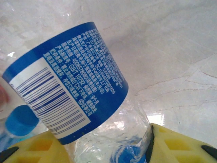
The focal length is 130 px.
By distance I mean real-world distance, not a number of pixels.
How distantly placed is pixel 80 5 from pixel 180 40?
10.4 cm

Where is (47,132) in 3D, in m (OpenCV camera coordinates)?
(-0.036, 0.030, 0.079)

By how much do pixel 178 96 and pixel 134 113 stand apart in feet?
0.28

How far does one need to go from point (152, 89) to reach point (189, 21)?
73 millimetres

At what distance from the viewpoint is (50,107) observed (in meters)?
0.06

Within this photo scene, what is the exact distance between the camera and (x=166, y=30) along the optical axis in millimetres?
128

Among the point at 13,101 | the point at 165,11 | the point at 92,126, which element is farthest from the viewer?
the point at 13,101

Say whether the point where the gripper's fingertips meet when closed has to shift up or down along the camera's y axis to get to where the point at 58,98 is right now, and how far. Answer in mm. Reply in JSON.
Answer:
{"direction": "up", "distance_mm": 27}

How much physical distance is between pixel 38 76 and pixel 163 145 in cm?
6.6

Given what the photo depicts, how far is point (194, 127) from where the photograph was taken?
0.15 m

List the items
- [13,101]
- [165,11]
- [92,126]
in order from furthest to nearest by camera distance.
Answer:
[13,101] > [165,11] > [92,126]

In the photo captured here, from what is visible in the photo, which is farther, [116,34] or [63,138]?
[116,34]

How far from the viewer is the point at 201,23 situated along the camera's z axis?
0.399ft

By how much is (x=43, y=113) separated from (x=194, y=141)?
0.08 m

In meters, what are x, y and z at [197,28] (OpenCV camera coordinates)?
(0.085, -0.050, 0.123)

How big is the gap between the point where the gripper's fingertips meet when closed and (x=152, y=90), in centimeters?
7.6

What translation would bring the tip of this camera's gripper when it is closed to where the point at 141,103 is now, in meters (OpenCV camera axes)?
(0.037, -0.011, 0.058)

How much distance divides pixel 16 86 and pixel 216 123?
18.5 centimetres

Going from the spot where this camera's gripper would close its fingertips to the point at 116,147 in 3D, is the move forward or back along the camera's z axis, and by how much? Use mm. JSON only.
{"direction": "back", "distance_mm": 19}

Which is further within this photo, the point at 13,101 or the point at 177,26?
the point at 13,101

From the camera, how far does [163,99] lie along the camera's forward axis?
0.15 metres

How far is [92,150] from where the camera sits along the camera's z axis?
0.236ft

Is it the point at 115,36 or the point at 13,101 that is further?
the point at 13,101

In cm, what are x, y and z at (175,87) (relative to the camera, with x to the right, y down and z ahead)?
(7.3, 0.6, 14.0)

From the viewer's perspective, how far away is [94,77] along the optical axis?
0.07m

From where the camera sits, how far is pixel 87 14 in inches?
5.31

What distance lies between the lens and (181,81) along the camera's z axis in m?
0.14
